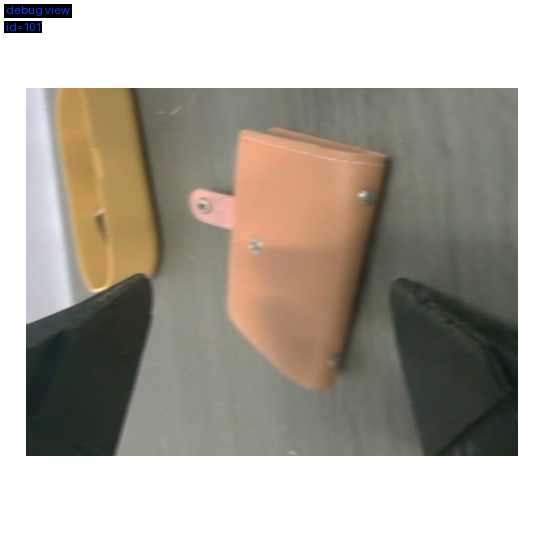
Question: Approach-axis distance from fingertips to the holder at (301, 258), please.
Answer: 18 mm

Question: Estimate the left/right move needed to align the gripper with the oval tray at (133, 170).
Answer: Left: 112 mm

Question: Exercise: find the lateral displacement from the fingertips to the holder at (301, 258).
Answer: Right: 13 mm

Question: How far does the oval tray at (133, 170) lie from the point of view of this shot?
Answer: 317 mm

